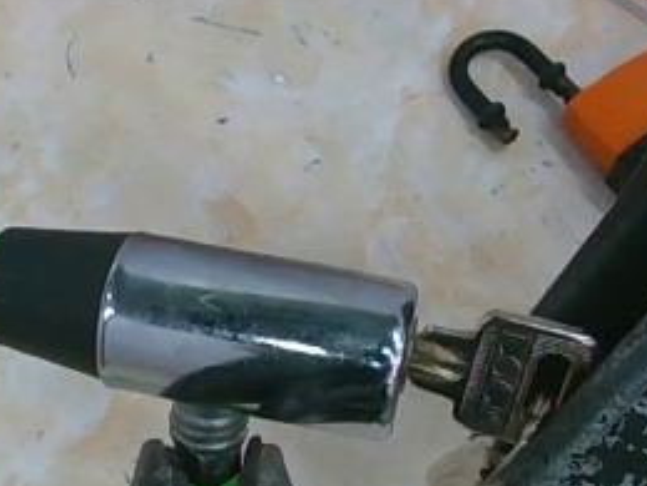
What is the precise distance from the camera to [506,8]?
36.5 centimetres

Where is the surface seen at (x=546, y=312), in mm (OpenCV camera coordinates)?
(32, 10, 145)

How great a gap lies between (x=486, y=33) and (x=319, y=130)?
2.69 inches

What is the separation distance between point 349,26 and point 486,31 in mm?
47

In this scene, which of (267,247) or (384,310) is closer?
(384,310)

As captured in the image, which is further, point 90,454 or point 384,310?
point 90,454

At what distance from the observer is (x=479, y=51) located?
1.153 ft

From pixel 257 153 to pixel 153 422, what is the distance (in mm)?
98

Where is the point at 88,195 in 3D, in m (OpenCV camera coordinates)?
(-0.077, -0.015, 0.314)

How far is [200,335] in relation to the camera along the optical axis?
0.121 meters

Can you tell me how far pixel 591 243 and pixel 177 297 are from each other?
2.43 inches

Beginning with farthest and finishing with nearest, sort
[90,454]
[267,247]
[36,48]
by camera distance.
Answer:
[36,48], [267,247], [90,454]

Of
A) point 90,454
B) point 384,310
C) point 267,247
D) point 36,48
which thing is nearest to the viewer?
point 384,310

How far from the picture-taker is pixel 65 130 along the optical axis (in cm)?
32.4

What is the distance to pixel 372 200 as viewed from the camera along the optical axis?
1.064 feet

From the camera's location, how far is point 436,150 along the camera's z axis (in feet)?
1.100

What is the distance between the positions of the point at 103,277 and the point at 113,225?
0.191 meters

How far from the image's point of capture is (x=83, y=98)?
33.0cm

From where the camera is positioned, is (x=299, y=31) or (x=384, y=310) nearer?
(x=384, y=310)

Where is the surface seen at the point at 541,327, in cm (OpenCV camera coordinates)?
(2.8, 1.1, 13.0)

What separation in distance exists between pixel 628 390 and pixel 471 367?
0.066 feet

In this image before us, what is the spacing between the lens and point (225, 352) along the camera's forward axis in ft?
0.396

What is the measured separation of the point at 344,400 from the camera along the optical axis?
121 mm
